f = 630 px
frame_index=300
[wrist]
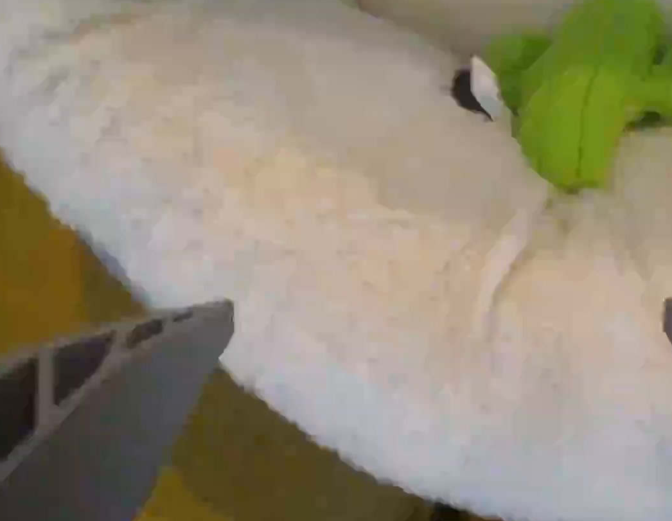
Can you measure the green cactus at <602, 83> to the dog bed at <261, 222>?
10.9 centimeters.
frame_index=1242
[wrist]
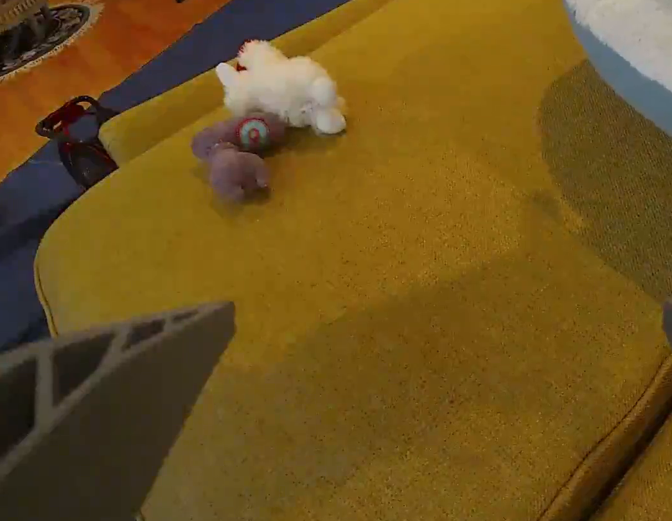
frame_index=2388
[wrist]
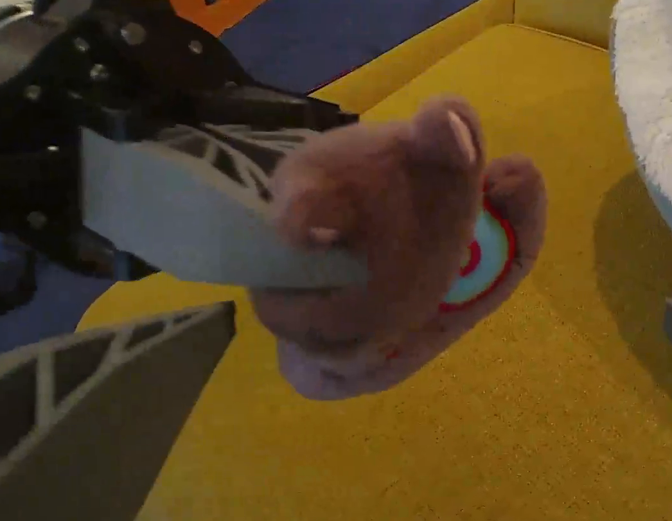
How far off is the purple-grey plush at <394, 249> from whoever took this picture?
10.9 centimeters.
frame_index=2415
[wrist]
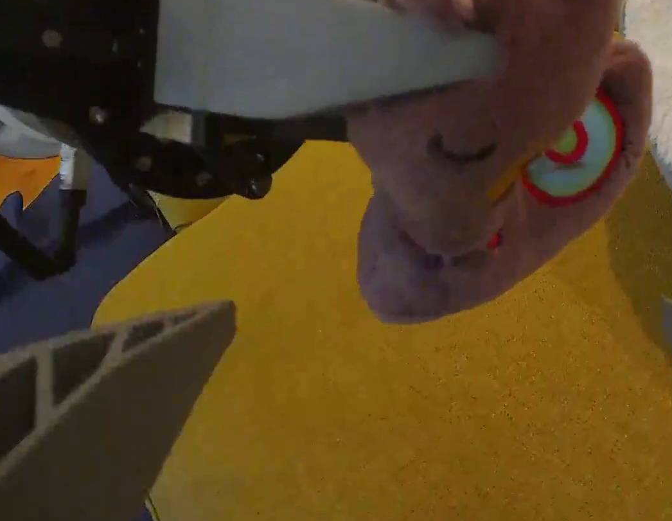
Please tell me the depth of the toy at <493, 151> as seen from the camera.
9.5 centimeters.
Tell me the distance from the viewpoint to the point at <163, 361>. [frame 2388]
9.7 centimeters.
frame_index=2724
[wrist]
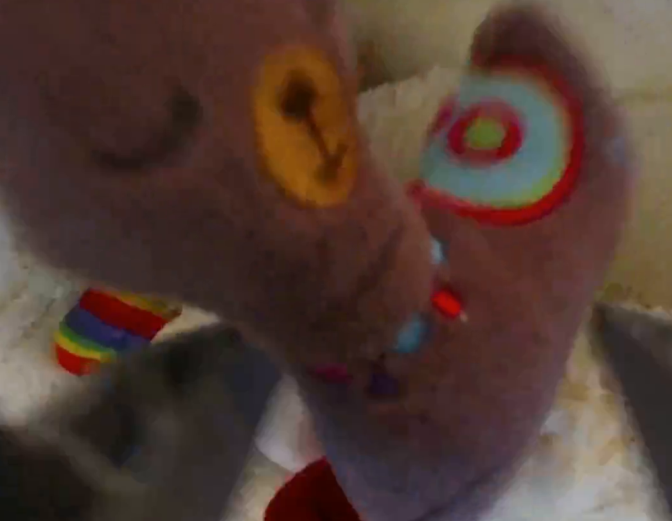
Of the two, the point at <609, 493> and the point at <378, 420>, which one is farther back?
The point at <609, 493>.
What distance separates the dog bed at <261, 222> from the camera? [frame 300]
15.7 centimeters.
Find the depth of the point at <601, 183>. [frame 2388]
52.7 centimeters.
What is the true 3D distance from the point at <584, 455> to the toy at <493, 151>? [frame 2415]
36.0 centimeters.
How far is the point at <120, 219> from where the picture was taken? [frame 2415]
195.8 centimeters.
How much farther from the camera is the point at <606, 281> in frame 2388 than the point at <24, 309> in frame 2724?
26.6 centimeters.
